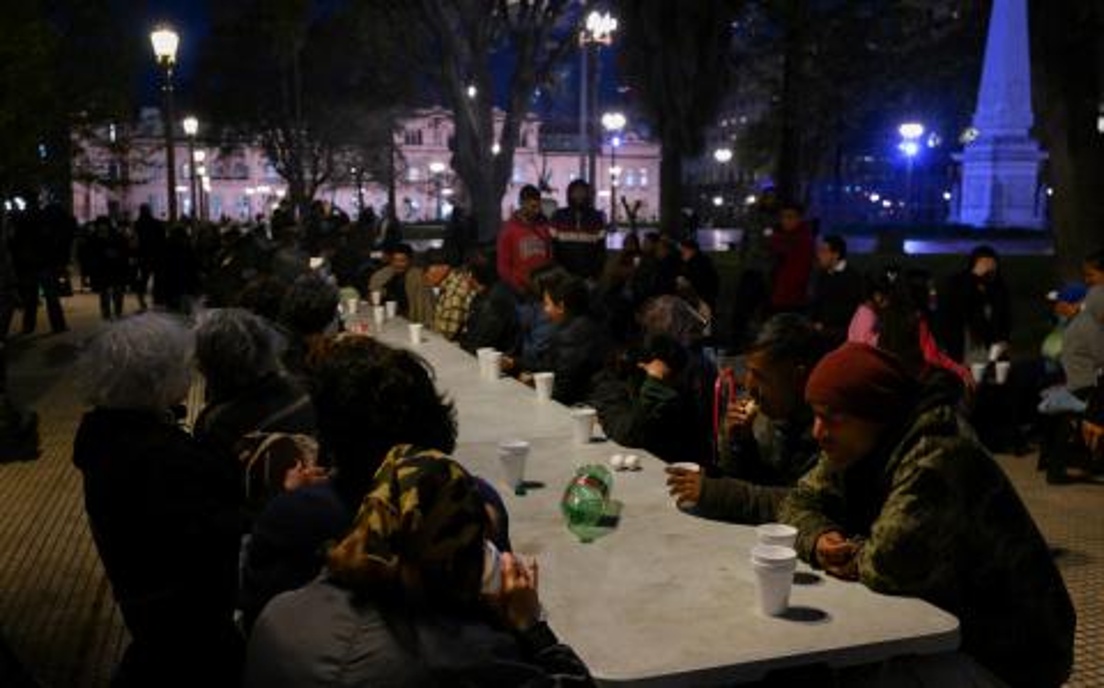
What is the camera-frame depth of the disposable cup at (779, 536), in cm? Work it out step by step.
Edges: (756, 531), (796, 536)
Actual size across the view ≈ 11.4 cm
Size in pixels = √((796 − 756)² + (536 − 531)²) = 40 px
Focal length ≈ 1110 px
Distance from the camera = focal length × actual size / size in pixels = 1110 × 11.4 / 40 = 316.4 cm
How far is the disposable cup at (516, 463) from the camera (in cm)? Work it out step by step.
Edges: (520, 440), (514, 493)
Actual size across the view ≈ 19.5 cm
Size in pixels = √((520 − 514)² + (493 − 440)²) = 53 px
Distance from the camera = focal length × actual size / size in pixels = 1110 × 19.5 / 53 = 408.4 cm
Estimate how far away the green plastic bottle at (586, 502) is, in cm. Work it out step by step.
Edges: (589, 464), (589, 541)
Actual size across the view ≈ 24.7 cm
Size in pixels = 541 − 464 = 77 px
Distance from the camera = focal length × actual size / size in pixels = 1110 × 24.7 / 77 = 356.1 cm
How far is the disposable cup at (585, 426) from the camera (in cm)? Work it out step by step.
Edges: (583, 407), (583, 444)
Actual size across the view ≈ 16.0 cm
Size in pixels = 444 − 407 = 37 px
Distance from the camera = focal length × actual size / size in pixels = 1110 × 16.0 / 37 = 480.0 cm
